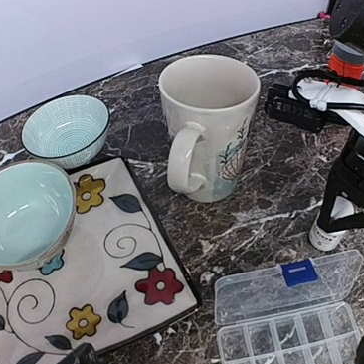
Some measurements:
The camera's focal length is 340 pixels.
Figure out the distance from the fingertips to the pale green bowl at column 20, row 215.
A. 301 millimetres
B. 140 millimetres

A

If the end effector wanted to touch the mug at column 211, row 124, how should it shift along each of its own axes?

15 millimetres left, then 16 millimetres up, then 212 millimetres forward

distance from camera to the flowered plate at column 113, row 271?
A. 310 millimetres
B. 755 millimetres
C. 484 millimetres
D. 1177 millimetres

A

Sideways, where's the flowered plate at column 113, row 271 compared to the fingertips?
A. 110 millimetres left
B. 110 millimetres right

A

